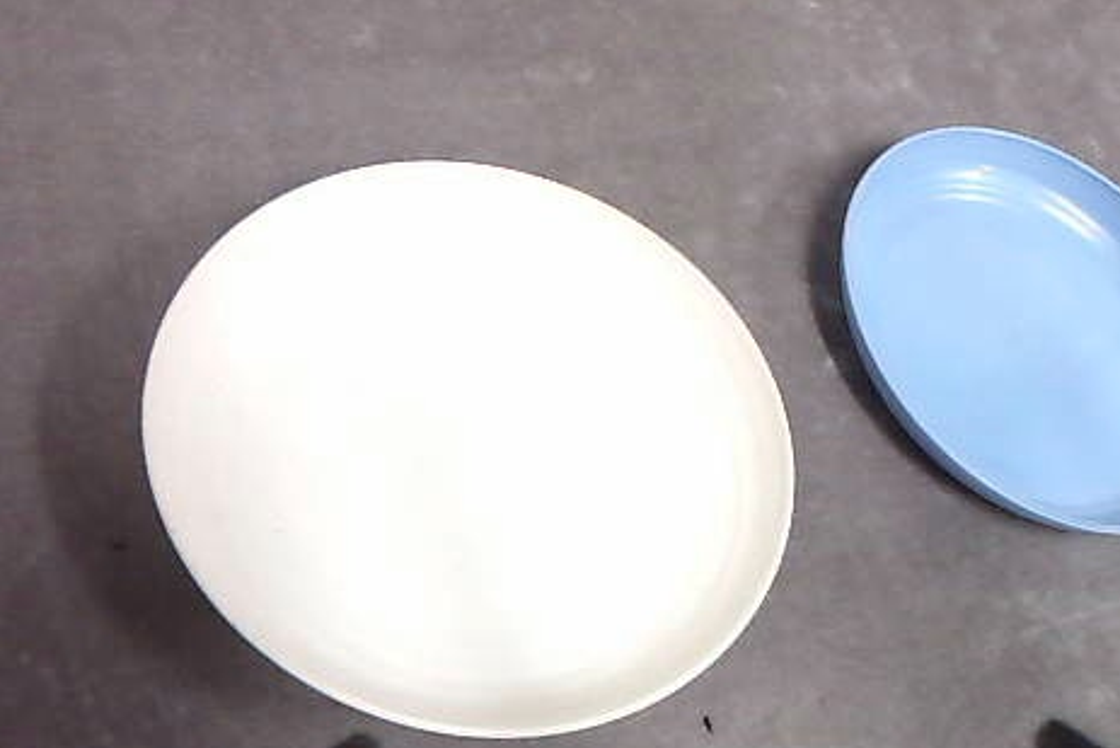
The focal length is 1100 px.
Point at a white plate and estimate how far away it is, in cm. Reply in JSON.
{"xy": [470, 449], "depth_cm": 37.0}
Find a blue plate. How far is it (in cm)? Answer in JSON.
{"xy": [1048, 323], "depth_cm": 50.3}
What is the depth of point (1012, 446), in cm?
45.9
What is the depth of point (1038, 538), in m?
0.450
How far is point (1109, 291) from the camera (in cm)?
52.8
